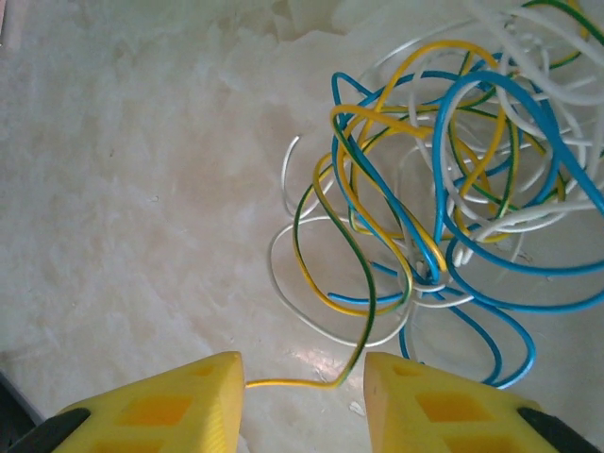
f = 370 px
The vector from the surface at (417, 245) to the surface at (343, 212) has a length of 3.8 centimetres.
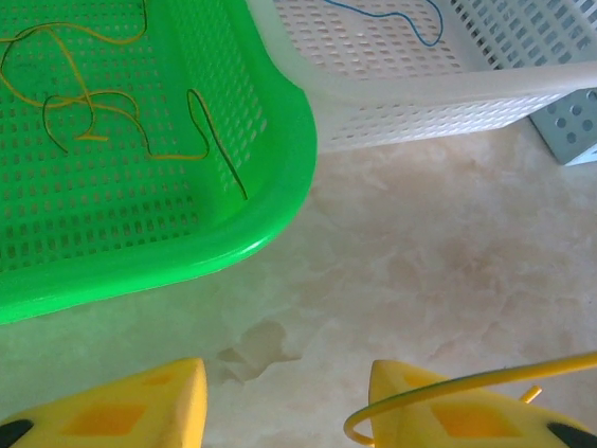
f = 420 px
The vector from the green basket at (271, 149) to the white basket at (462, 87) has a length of 10.1 centimetres.
